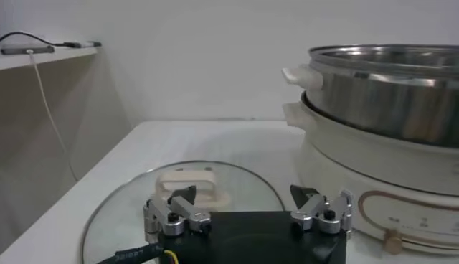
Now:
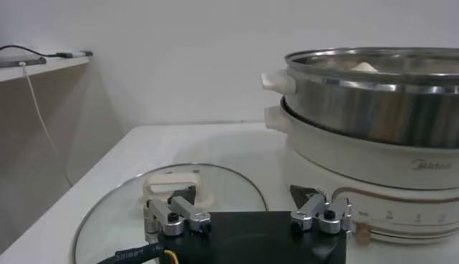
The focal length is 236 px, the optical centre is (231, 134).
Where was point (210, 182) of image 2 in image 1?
[223, 181]
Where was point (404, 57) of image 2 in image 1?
[435, 55]
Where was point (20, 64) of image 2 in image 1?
[27, 51]
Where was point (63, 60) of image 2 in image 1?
[71, 50]
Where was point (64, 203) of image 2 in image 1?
[71, 198]
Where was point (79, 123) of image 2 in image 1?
[85, 115]
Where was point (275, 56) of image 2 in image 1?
[292, 52]
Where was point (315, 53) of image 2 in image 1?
[340, 49]
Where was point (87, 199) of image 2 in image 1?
[94, 195]
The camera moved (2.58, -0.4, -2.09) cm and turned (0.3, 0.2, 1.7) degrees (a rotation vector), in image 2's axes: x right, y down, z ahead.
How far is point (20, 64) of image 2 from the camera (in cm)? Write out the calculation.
Same point in image 1: (27, 51)
Lens distortion: small
With the camera's turn undone = (27, 51) rotated by (-0.3, -0.2, -1.7) degrees = (24, 58)
Disparity in y = 58 − 64 = -6 px, too small to triangulate
Estimated depth ≈ 46.7 cm
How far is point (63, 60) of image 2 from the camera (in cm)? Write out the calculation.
Same point in image 1: (71, 50)
Lens distortion: small
With the camera's turn undone = (71, 50) rotated by (-0.3, -0.2, -1.7) degrees = (68, 56)
Disparity in x = 68 − 63 = 5 px, too small to triangulate
Estimated depth ≈ 56.0 cm
